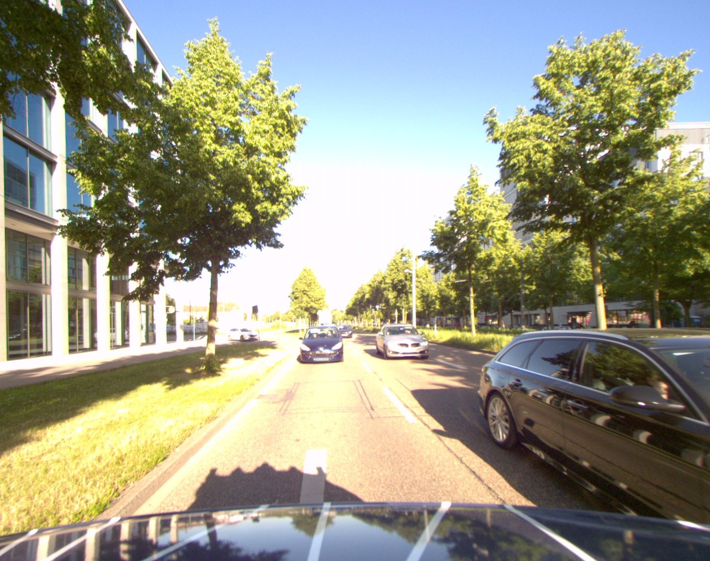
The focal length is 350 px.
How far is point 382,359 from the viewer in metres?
15.1

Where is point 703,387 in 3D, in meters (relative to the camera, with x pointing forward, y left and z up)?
(3.51, -3.28, -1.03)

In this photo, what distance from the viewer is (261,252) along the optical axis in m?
14.0

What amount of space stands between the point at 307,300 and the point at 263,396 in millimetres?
42672

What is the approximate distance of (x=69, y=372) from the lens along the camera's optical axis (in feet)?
40.1

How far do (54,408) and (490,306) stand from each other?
76.1 metres

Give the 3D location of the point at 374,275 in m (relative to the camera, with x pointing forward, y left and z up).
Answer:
(62.51, -3.05, 0.71)

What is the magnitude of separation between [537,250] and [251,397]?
109 feet

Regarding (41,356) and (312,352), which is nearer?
(312,352)

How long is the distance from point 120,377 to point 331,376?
262 inches

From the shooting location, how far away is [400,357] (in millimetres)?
15927

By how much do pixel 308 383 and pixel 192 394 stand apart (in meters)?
3.18

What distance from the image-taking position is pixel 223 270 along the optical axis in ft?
38.4

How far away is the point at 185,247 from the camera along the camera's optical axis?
13056mm

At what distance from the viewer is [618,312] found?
5772 centimetres

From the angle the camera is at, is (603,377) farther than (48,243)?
No

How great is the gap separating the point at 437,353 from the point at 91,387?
14.2 m

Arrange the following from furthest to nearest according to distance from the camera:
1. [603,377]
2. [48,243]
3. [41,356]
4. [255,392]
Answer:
[48,243], [41,356], [255,392], [603,377]

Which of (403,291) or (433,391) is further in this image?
(403,291)

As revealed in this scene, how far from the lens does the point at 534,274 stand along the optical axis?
110ft

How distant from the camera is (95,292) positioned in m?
23.5

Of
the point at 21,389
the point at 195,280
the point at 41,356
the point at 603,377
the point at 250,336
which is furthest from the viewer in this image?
the point at 250,336

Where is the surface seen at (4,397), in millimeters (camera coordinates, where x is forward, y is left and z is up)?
(7432, 8344, -2727)
